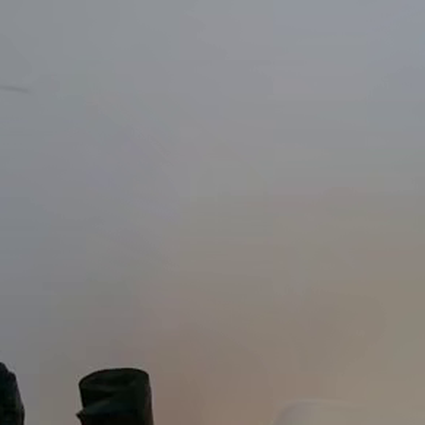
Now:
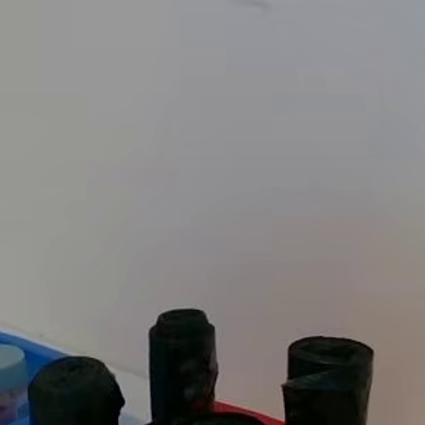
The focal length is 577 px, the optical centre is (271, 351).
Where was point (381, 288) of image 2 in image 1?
[163, 319]
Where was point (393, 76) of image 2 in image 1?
[142, 148]
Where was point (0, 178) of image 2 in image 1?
out of view
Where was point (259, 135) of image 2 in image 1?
[36, 199]
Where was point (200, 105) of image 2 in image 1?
out of view
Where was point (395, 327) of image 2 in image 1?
[179, 350]
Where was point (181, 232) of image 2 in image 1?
out of view
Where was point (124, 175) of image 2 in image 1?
out of view
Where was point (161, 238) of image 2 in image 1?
out of view
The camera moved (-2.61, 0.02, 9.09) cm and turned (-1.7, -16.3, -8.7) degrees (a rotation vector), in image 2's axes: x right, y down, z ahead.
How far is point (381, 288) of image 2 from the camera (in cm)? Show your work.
Match in image 1: (163, 319)
Lens distortion: small
Without the rotation = (163, 319) rotated by (1.7, 16.3, 8.7) degrees = (335, 299)
Shift in x = 335 - 381 = -46 px
Pixels from centre = 335 - 271 = 64 px
Depth = (focal length * move right - pixels from centre * move ahead) / shift = (577 * (-2.61) - 64 * 9.09) / (-46) = (-1505.97 - 581.76) / (-46) = -2087.73 / (-46) = 45.4 cm
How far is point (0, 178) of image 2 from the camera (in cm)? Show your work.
Match in image 1: out of view, so can't triangulate
Depth ~ 62.9 cm
